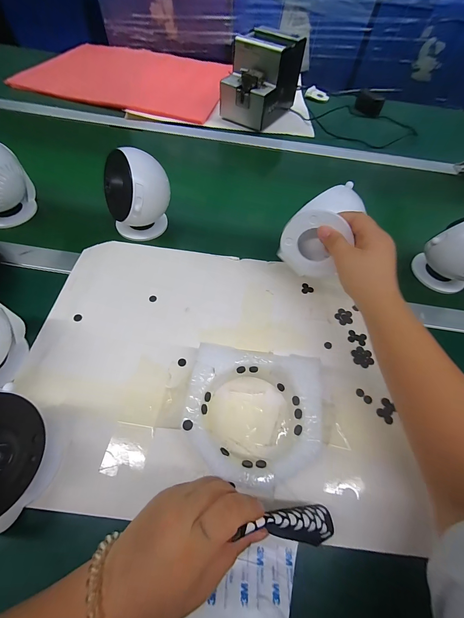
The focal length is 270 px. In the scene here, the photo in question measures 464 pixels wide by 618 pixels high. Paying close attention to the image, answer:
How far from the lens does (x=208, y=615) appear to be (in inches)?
8.49

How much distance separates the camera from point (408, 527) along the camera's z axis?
0.264 meters

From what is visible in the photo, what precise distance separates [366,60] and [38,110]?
3.253 feet

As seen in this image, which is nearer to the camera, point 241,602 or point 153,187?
point 241,602

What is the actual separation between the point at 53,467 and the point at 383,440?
36.4cm

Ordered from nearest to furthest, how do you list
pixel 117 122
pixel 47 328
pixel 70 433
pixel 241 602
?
pixel 241 602, pixel 70 433, pixel 47 328, pixel 117 122

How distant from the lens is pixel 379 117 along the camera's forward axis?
2.472ft

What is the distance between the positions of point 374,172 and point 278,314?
77.8cm

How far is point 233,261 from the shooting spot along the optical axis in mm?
424

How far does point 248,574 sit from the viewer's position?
23.4cm

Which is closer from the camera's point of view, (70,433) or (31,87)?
(70,433)

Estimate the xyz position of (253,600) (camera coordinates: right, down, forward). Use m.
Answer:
(0.019, 0.245, 0.224)

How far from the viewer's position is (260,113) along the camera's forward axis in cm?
62.7

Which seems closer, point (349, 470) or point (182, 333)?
point (349, 470)

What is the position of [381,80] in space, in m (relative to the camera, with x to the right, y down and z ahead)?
(0.500, -0.765, 0.885)

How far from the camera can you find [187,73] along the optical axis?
33.18 inches

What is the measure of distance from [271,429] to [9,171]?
1.698ft

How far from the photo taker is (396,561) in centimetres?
23.7

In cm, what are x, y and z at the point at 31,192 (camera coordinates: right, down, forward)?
(-35.4, -20.6, 46.6)

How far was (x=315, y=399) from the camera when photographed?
0.291 metres

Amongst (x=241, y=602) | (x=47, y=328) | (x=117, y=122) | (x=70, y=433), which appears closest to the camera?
(x=241, y=602)

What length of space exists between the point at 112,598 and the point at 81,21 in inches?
102.04

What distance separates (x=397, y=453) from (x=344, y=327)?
0.162 m
